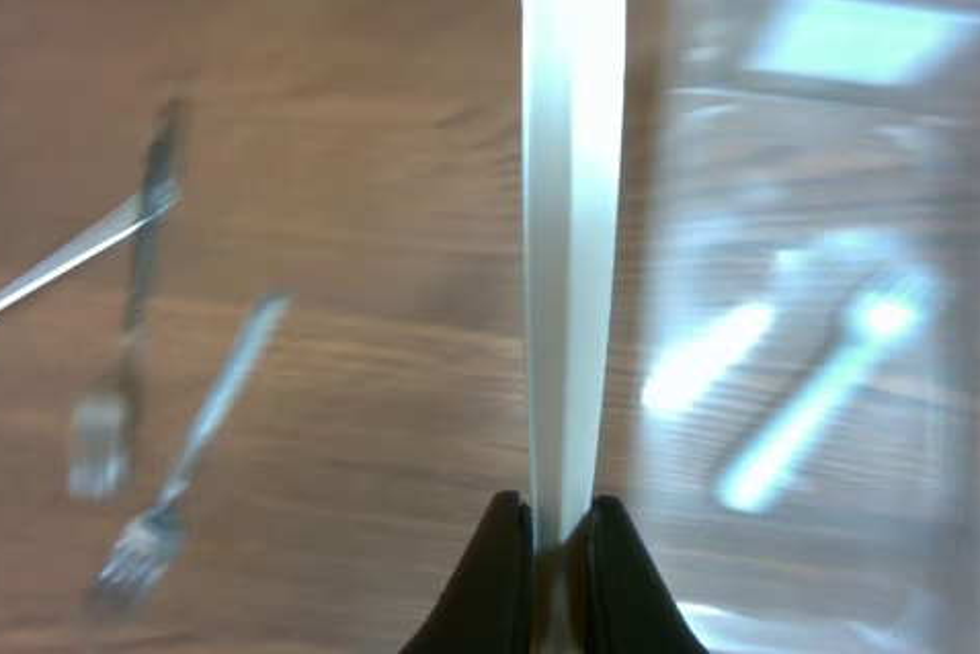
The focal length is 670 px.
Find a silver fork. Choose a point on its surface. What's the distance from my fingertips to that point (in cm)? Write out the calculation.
Where the fingertips would meet: at (557, 522), depth ≈ 9.5 cm
Silver fork: at (103, 421), depth ≈ 33.3 cm
Forward = object depth − fingertip depth = 33.3 − 9.5 = 23.8 cm
Right of the fingertips ≈ -23.2 cm
Down from the fingertips ≈ 3.4 cm
Straight-line distance = √(forward² + right² + down²) = √(23.8² + (-23.2)² + 3.4²) = 33.4 cm
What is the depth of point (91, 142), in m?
0.353
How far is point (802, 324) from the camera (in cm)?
35.4
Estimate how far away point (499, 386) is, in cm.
34.2
